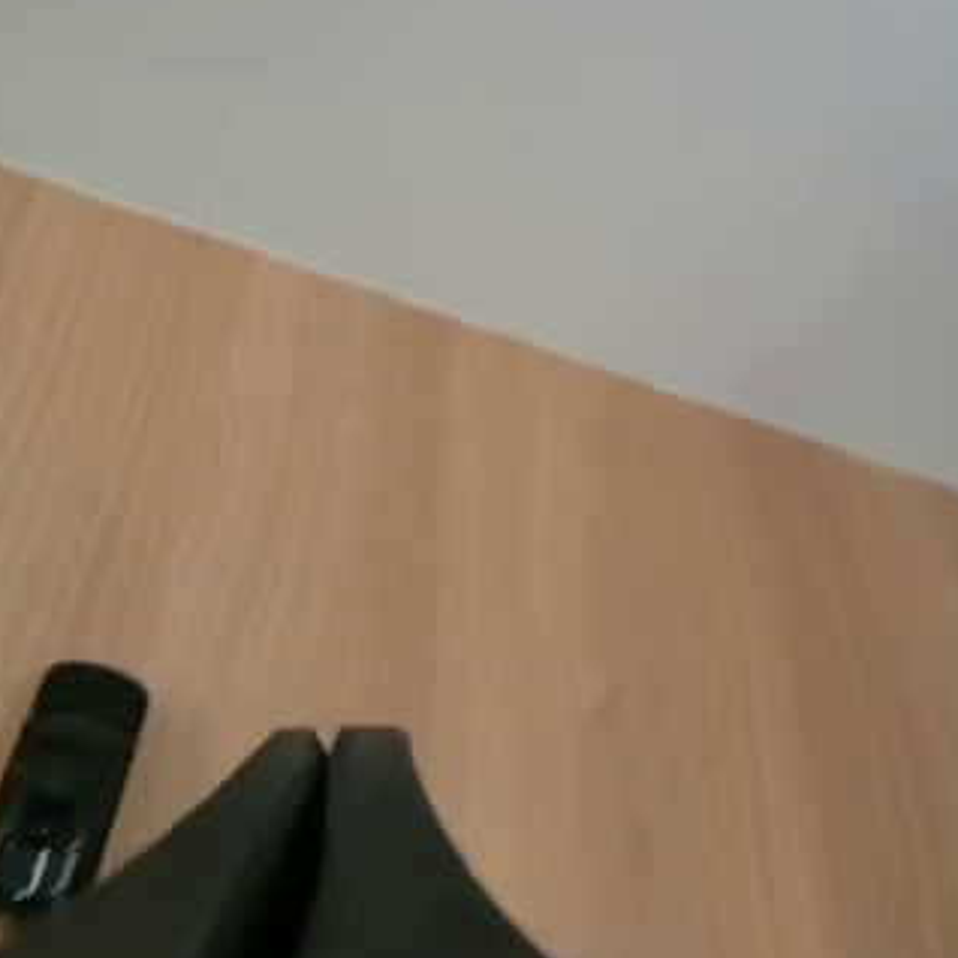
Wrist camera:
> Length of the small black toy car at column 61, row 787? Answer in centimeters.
It measures roughly 6.2 centimeters.
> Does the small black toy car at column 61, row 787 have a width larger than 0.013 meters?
Yes.
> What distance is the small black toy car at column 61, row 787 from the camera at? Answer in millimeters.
268 millimeters.
